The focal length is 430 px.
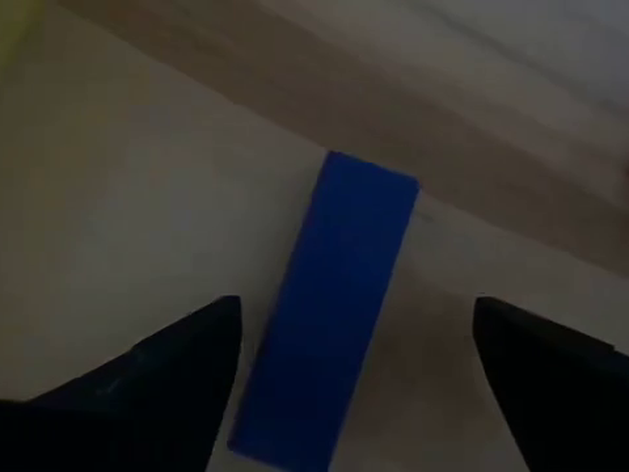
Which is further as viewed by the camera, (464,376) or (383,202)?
(464,376)

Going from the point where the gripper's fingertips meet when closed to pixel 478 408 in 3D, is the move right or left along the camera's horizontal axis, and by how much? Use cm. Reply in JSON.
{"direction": "right", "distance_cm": 3.3}

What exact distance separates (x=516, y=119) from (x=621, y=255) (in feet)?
0.158

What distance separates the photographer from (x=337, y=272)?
0.307ft

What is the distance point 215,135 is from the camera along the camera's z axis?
0.382ft

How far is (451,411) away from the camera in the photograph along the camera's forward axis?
0.114 metres

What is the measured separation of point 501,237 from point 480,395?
4.3 centimetres

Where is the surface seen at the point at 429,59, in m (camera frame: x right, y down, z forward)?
(0.032, -0.050, 0.119)

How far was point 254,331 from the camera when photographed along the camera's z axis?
0.114m

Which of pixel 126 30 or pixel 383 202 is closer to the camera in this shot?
pixel 383 202

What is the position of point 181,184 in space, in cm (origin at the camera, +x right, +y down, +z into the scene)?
(-3.6, -1.4, 11.6)

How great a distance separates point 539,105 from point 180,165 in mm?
102

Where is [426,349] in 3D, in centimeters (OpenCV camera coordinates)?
(3.0, 3.1, 11.5)

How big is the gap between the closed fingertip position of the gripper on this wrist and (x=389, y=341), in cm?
1.4

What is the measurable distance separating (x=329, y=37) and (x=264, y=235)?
58 millimetres

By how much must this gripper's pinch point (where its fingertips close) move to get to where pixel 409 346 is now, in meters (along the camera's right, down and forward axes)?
(0.013, 0.011, 0.006)

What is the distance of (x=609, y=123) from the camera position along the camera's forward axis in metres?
0.119

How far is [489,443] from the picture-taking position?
0.114 m

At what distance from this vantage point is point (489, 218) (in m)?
0.117

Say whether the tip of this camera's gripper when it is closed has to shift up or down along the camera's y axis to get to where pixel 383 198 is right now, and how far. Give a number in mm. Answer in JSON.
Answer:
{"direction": "up", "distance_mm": 27}

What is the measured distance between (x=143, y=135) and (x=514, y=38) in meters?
0.108

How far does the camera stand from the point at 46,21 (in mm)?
117

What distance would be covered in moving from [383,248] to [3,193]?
10.2cm

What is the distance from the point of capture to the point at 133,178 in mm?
115

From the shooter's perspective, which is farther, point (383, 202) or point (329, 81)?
point (329, 81)
